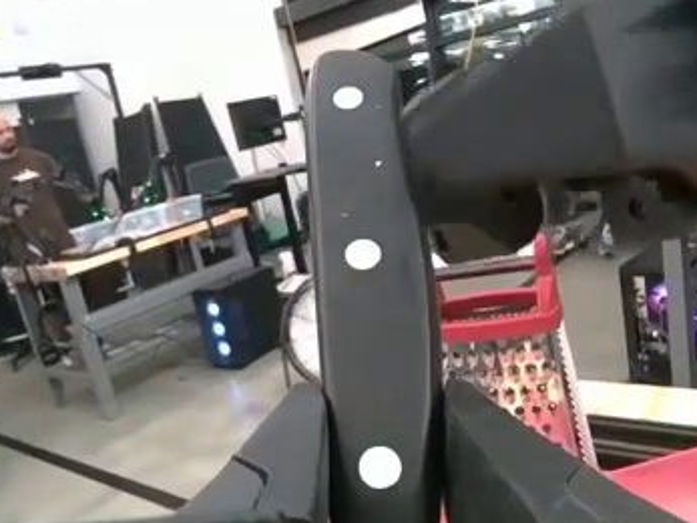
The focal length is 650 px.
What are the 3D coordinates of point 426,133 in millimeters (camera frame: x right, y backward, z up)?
(15, -124, 24)

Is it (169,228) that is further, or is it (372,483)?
(169,228)

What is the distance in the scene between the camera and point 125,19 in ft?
15.795

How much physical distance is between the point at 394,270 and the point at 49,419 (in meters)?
3.868

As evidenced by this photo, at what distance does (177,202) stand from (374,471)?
147.37 inches

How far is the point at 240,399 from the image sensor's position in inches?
127.90

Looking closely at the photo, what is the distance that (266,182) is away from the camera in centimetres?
438.0

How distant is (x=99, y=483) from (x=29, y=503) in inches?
11.38

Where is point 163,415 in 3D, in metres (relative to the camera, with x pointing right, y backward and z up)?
(-0.936, -3.243, -0.779)

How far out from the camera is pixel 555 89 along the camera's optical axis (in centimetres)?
12.0

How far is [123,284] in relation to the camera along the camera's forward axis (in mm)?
3615

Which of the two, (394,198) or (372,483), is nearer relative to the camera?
(372,483)

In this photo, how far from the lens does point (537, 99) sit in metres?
0.120

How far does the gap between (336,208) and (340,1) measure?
567.0 centimetres

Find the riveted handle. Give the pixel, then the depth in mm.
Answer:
(360, 278), 109 mm

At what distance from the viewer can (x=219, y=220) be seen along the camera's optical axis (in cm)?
383.6

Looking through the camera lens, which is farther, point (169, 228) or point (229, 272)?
point (229, 272)

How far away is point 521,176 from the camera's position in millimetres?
122
